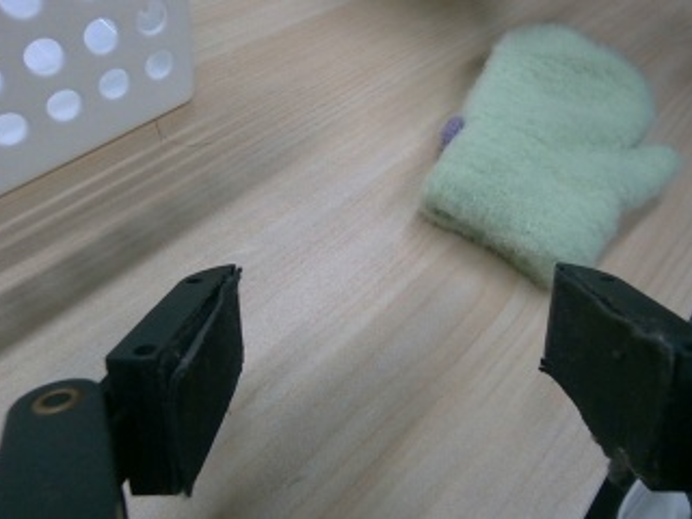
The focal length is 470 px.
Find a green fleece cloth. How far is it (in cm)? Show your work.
Location: (546, 167)
Edge pixels: (467, 102), (637, 205)
Size in the image = sqrt((637 - 467)^2 + (205 - 102)^2) = 199 px
Actual size: about 6.8 cm
Distance from the camera = focal length * actual size / size in the image = 470 * 6.8 / 199 = 16.1 cm
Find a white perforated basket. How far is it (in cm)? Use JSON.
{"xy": [48, 74], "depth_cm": 11.6}
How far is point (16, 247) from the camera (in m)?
0.126
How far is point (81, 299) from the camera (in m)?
0.122
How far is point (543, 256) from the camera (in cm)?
13.9
